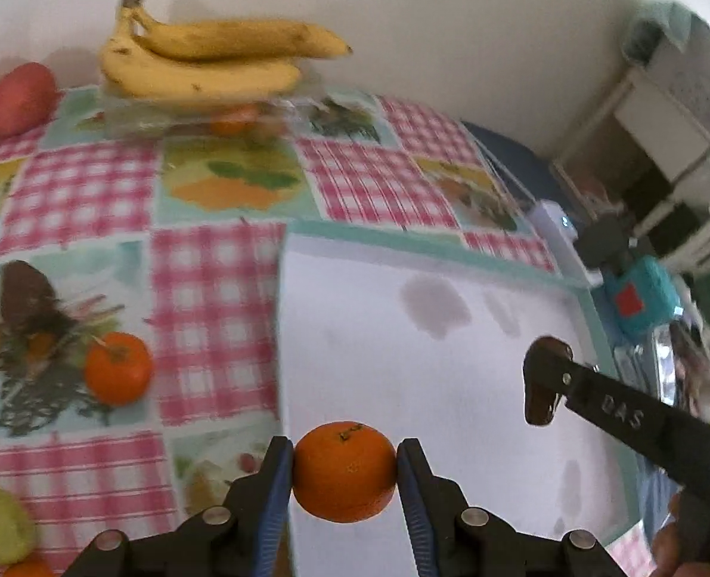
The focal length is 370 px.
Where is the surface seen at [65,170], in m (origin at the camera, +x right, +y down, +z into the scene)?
(-0.227, -0.107, 0.216)

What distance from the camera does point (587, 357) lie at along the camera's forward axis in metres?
0.303

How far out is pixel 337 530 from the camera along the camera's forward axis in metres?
0.157

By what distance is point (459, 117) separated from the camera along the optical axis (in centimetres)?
51.1

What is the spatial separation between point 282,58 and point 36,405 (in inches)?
12.70

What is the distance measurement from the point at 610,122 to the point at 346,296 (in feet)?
2.082

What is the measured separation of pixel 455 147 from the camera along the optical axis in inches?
17.26

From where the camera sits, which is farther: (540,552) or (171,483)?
(171,483)

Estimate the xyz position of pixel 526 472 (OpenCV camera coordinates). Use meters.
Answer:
(0.124, 0.125, 0.215)

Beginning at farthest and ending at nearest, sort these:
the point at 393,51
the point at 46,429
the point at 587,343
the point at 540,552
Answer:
the point at 393,51 → the point at 587,343 → the point at 46,429 → the point at 540,552

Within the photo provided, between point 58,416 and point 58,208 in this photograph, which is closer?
point 58,416

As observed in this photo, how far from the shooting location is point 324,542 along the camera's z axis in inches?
5.94

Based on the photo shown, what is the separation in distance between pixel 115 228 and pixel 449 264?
0.240 m

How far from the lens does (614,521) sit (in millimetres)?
219

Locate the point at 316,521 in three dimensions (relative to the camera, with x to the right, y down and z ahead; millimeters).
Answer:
(-19, 116, 156)

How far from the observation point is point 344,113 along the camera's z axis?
389 millimetres

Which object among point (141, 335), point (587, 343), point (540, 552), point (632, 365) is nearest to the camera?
point (540, 552)

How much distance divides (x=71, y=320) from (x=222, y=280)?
98 mm

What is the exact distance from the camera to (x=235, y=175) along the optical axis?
26.5 centimetres

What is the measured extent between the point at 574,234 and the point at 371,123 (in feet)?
0.897

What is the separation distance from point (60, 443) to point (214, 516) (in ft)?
0.454

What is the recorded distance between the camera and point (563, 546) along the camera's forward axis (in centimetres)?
5.5

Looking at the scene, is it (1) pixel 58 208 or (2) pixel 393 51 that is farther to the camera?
(2) pixel 393 51
